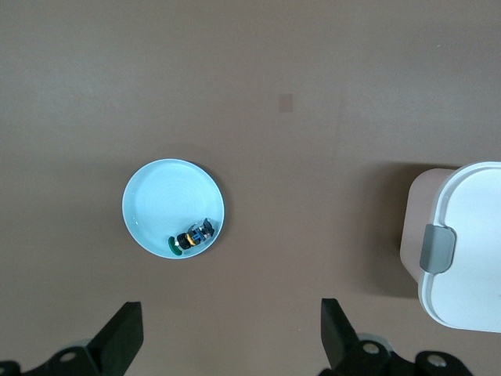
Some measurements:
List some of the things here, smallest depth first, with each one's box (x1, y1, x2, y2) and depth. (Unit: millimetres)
white plastic container: [401, 162, 501, 333], 392 mm
small toy figure: [168, 218, 214, 255], 531 mm
light blue plate: [122, 159, 225, 258], 556 mm

